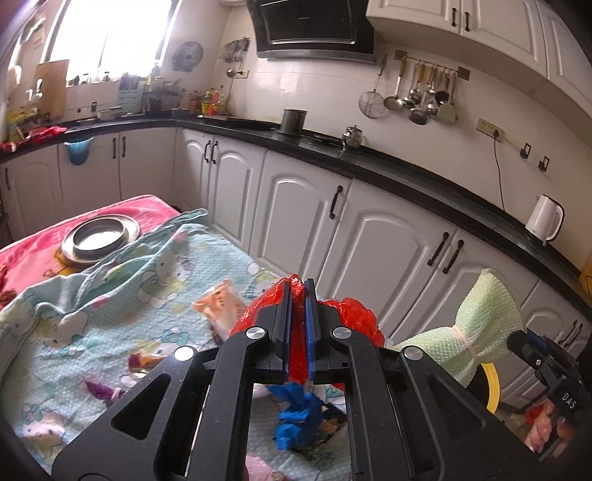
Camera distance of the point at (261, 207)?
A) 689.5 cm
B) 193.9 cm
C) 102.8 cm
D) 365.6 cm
C

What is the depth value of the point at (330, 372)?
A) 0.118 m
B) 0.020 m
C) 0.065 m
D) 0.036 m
C

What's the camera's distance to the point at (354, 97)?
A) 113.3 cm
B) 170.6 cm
A

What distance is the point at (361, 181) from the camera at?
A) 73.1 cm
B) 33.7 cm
A

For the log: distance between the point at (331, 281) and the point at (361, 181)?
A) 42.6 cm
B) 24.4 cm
A

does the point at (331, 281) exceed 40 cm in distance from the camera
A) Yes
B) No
A

